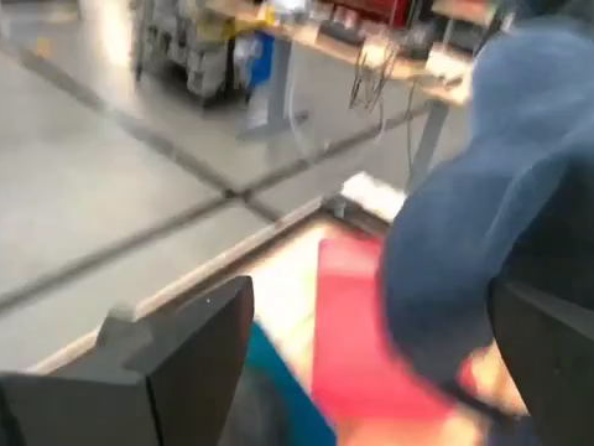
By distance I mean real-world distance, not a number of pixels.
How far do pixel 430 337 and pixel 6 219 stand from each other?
89.02 inches

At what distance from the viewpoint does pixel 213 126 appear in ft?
9.650

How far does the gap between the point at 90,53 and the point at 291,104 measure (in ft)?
6.382

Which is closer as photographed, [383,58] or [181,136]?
[383,58]

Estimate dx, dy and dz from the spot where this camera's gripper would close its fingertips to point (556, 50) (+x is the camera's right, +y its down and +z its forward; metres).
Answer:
(0.102, -0.103, 0.071)

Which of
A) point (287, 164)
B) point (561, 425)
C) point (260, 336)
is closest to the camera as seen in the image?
point (561, 425)

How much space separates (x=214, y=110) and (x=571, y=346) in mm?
3272

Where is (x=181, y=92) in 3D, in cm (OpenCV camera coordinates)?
(-89.3, -101.9, 323.0)

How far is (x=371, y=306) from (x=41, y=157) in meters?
2.383

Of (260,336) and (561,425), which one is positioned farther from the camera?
(260,336)

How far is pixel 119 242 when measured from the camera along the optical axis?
1.901 metres

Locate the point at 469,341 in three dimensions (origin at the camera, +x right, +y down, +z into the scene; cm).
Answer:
(5.4, 3.7, 11.9)

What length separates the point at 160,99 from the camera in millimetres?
3161

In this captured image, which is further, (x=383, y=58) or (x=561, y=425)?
(x=383, y=58)

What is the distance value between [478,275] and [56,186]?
2441 mm

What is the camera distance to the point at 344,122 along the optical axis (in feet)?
10.816

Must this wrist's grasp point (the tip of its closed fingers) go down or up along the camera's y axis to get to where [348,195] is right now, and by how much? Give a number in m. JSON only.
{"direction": "up", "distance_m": 0.076}

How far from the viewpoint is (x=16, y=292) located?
1627 millimetres

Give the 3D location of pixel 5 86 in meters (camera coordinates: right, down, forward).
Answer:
(-2.010, -0.949, 2.981)

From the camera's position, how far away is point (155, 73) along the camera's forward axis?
3.246 m

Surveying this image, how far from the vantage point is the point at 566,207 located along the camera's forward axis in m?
0.108

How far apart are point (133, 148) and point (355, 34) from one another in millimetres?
1493

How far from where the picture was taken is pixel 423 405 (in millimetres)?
477

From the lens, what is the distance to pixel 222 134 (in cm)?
287.3

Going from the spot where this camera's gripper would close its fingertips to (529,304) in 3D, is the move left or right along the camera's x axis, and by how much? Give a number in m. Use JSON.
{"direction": "right", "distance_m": 0.029}

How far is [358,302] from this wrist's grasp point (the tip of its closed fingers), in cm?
51.2

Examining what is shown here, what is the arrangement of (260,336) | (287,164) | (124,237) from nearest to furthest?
1. (260,336)
2. (124,237)
3. (287,164)
